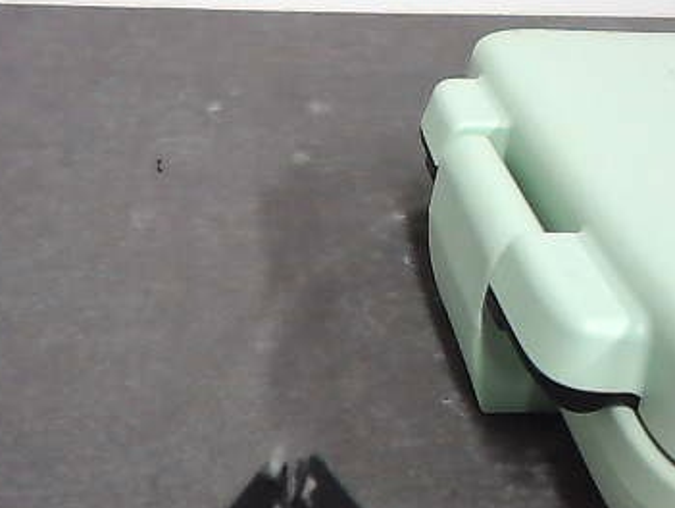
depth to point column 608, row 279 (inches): 9
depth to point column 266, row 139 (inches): 19
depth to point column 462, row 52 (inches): 25
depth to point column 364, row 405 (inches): 12
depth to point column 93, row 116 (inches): 20
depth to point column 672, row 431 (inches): 8
